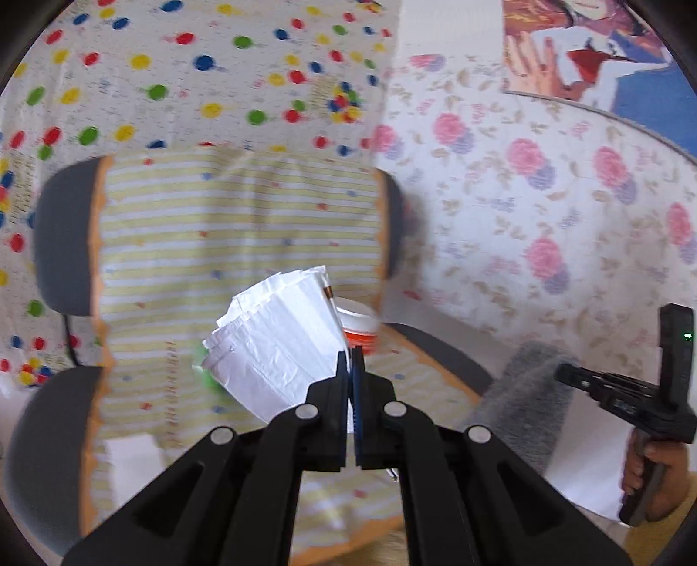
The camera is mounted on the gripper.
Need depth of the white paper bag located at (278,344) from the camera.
146mm
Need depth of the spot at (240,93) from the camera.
485mm
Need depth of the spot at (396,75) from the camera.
732mm
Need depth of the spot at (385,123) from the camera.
823mm
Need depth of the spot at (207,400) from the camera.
308mm
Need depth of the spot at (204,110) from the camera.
449mm
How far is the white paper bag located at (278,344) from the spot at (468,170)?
759mm
